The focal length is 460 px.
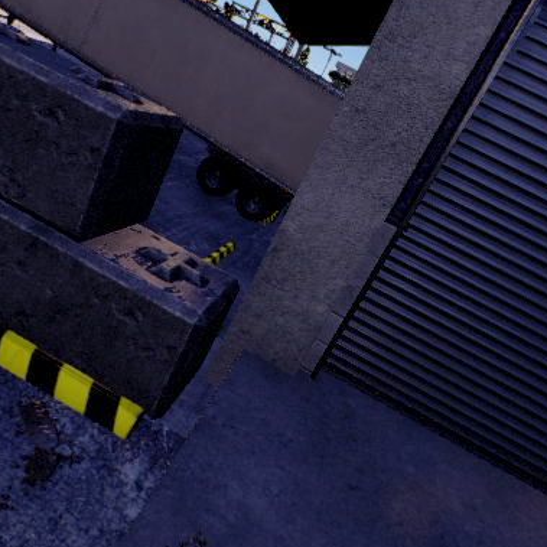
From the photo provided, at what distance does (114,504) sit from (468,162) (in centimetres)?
340

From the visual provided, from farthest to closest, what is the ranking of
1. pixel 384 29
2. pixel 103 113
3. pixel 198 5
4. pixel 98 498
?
1. pixel 198 5
2. pixel 384 29
3. pixel 103 113
4. pixel 98 498

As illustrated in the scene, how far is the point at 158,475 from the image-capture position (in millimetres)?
2955

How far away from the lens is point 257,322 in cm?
392

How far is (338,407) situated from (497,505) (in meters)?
1.40

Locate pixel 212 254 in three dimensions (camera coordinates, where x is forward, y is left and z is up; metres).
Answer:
(8.65, 1.15, 0.37)

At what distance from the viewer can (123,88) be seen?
3.27 metres

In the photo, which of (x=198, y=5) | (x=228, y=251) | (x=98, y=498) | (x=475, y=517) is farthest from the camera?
(x=198, y=5)

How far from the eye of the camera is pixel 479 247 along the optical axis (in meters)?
3.77

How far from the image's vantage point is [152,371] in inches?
130

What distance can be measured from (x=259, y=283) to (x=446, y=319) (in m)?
1.63

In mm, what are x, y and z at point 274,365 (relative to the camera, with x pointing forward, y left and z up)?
(3998, -8, -785)

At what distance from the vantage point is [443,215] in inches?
148

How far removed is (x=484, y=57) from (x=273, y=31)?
49.8 meters

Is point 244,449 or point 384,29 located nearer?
point 244,449

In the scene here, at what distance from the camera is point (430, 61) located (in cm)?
314

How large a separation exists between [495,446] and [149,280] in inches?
132

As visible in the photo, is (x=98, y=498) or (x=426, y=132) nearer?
(x=98, y=498)

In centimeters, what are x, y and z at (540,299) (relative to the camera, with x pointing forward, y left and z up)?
(378, -215, -20)

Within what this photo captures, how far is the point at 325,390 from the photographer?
403 centimetres

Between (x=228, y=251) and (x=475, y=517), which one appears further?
(x=228, y=251)

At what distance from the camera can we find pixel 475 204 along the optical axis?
3.68 meters

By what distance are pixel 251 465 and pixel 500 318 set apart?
240cm
